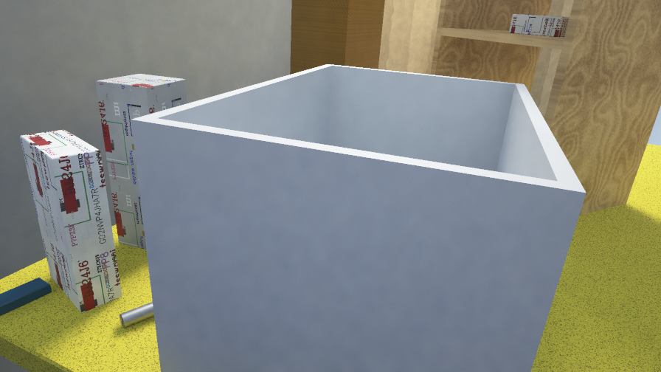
Q1. How far from the camera would you say the point at [107, 212] is?
(A) 0.414 metres
(B) 1.137 metres
(C) 1.885 metres
(D) 0.686 metres
A1. A

Q2. I'd like the distance from the camera to the box located at [538, 25].
(A) 0.445 metres
(B) 0.955 metres
(C) 0.303 metres
(D) 0.652 metres
A2. D

Q3. Taking depth into account, what's the distance between the box located at [538, 25] and the point at [230, 291]?
(A) 1.296 metres
(B) 0.288 metres
(C) 2.750 metres
(D) 0.611 metres
A3. D

Q4. If you measured from the camera, would the point at [518, 173] or the point at [216, 12] be closer?
(A) the point at [518, 173]
(B) the point at [216, 12]
A4. A

Q5. Note to self: check how much farther the point at [163, 69] is from the camera than the point at [232, 138].
(A) 1.538 metres
(B) 0.783 metres
(C) 0.203 metres
(D) 0.399 metres
A5. B

Q6. How far does the camera sit from the point at [232, 164]?
(A) 0.260 metres
(B) 0.087 metres
(C) 0.150 metres
A6. A

Q7. From the viewpoint of this shot, is the point at [230, 291] under 0.5 metres away?
(A) Yes
(B) No
A7. A

Q8. How distant is the point at [163, 69] from the point at [518, 173]?
(A) 9.088 metres
(B) 1.972 metres
(C) 0.919 metres
(D) 4.233 metres
A8. C

